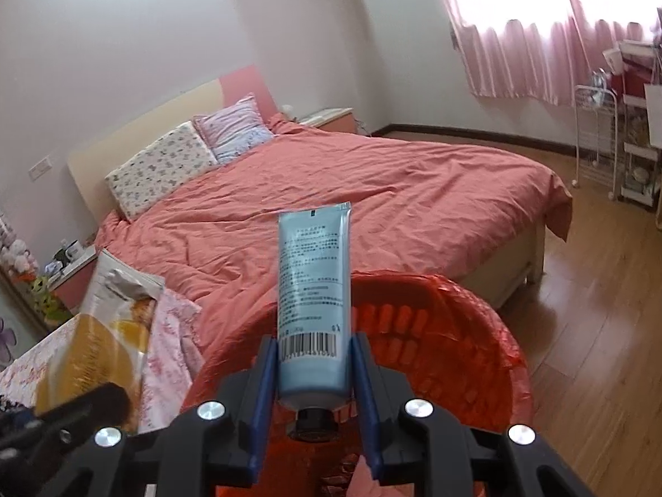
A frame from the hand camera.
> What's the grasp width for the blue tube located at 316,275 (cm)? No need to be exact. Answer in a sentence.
The real-world width of the blue tube located at 316,275 is close to 3 cm.
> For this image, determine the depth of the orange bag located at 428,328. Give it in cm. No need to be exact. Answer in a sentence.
Relative to the camera, the orange bag located at 428,328 sits at a depth of 32 cm.
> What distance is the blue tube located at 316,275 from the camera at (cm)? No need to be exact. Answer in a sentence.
The distance from the camera to the blue tube located at 316,275 comes out to 14 cm.
